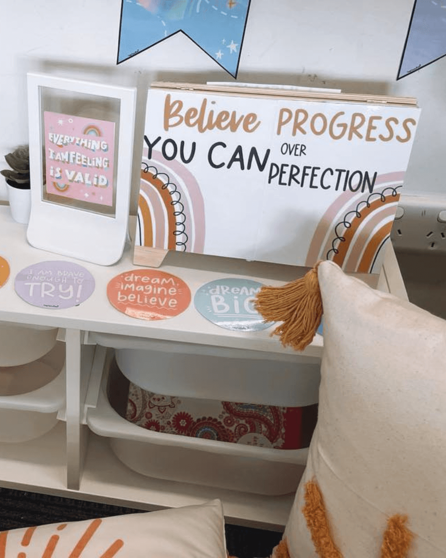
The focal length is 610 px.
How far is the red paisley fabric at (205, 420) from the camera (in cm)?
118.3
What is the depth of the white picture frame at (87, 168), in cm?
104.0
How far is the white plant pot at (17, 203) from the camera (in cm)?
109.5
